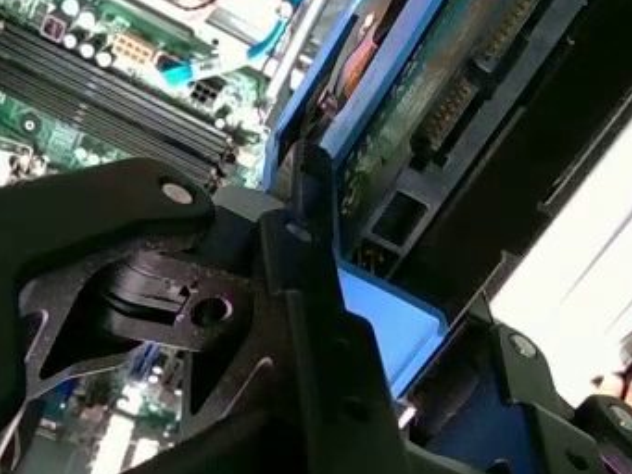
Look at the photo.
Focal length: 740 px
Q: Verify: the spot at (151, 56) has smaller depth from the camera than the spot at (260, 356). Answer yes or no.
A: no
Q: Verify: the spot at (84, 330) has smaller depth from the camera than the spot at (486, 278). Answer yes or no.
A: yes
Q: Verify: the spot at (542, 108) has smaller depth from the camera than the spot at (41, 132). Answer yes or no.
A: yes
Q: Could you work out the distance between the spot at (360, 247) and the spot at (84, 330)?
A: 5.3 cm
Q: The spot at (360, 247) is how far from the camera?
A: 13.5 cm
